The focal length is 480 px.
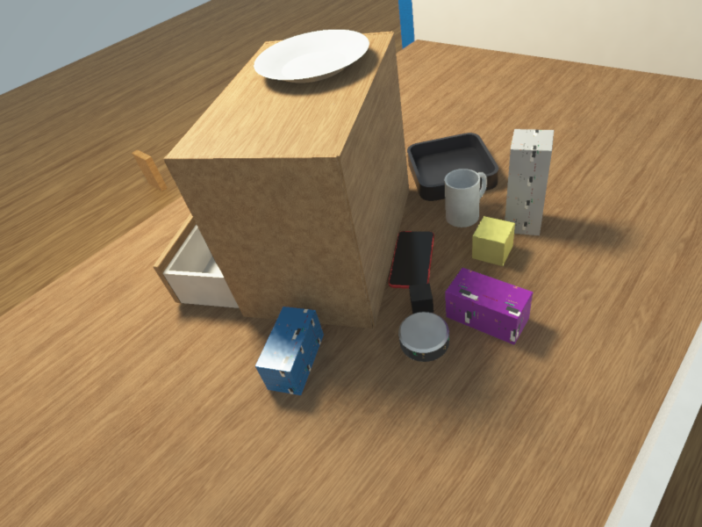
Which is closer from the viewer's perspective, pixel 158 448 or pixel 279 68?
pixel 158 448

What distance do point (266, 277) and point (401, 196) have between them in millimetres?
380

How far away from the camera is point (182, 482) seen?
72.6cm

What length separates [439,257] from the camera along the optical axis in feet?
3.19

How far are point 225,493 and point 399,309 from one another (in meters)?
0.42

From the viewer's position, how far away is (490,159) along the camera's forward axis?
3.653 feet

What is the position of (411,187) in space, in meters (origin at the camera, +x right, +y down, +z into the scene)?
(0.147, -0.182, 1.153)

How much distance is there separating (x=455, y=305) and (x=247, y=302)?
1.267ft

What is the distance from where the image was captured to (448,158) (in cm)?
120.8

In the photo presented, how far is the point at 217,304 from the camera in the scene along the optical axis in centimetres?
96.2

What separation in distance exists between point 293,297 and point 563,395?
46.7 centimetres

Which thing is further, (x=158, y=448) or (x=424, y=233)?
(x=424, y=233)

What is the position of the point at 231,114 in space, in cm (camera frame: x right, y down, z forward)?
(-19.0, -23.6, 76.2)

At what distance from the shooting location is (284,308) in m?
0.84

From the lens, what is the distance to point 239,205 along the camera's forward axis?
2.379 ft

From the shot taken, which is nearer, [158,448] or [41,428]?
[158,448]

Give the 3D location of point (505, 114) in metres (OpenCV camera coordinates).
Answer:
(0.425, -0.408, 1.317)

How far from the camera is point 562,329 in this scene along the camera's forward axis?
806 millimetres

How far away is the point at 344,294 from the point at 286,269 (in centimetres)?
10.8

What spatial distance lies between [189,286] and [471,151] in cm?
75.3

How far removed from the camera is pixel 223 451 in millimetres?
751
